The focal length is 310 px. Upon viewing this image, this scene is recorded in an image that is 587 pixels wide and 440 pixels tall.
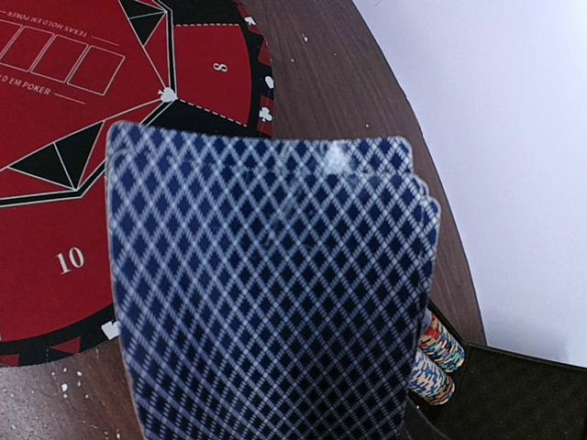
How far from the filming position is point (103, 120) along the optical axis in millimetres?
197

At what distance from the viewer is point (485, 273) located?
43.2cm

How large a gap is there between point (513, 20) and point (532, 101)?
0.118 metres

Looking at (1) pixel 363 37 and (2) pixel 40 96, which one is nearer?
(2) pixel 40 96

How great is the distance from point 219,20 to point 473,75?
0.350 m

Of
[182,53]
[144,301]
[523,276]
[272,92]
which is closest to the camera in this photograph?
[144,301]

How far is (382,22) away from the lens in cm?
44.6

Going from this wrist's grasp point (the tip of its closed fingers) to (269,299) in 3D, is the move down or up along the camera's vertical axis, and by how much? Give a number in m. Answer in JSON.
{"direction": "up", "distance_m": 0.040}

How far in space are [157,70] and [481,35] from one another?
42.1cm

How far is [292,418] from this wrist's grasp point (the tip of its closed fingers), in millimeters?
38

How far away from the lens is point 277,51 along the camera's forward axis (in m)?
0.319

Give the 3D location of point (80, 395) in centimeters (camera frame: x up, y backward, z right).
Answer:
(-11.7, -14.7, -14.4)

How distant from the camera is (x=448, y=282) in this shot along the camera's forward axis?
0.401 metres

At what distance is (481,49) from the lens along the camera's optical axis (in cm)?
34.6

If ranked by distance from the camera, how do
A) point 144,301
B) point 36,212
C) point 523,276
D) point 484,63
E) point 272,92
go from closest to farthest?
point 144,301 < point 36,212 < point 272,92 < point 484,63 < point 523,276

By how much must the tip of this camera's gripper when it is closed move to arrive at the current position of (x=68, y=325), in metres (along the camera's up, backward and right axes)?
(-0.015, -0.062, -0.150)

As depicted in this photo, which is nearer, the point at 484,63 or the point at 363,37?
the point at 484,63

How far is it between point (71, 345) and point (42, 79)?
200mm

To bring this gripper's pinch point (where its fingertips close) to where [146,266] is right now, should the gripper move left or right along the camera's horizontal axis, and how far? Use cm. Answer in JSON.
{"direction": "left", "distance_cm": 2.5}

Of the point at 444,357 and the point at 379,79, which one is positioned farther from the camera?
the point at 379,79

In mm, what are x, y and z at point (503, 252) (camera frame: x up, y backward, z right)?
(-54, -402, 314)

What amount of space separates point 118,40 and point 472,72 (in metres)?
0.444

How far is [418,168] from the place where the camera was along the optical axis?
1.376 ft

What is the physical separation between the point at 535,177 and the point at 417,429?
429 mm

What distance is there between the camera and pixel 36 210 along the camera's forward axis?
15.8 cm

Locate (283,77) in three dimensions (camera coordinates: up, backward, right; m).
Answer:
(0.151, -0.314, -0.015)

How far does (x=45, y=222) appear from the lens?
0.160 metres
